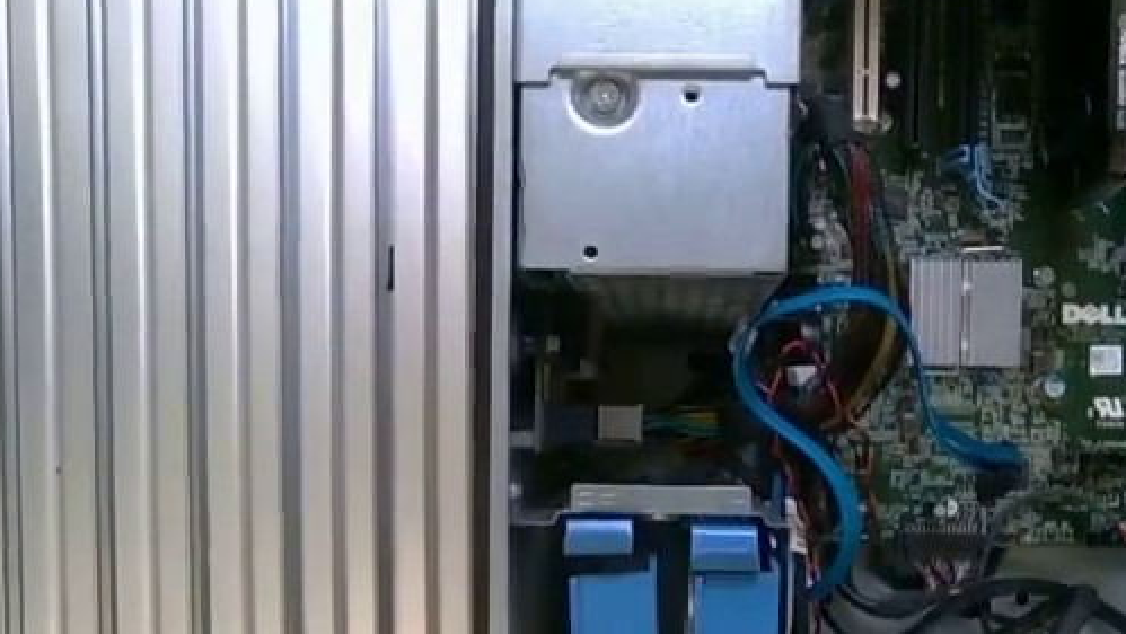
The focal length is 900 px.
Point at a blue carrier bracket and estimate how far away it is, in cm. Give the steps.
Position in the image: (739, 580)
Opposite edges: (693, 601), (779, 601)
Size in pixels = 779 - 693 = 86 px
Physical size ≈ 2.1 cm
Depth = focal length × physical size / size in pixels = 900 × 2.1 / 86 = 22.0 cm
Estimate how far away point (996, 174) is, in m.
0.352
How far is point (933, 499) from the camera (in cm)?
35.7
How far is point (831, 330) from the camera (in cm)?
31.9
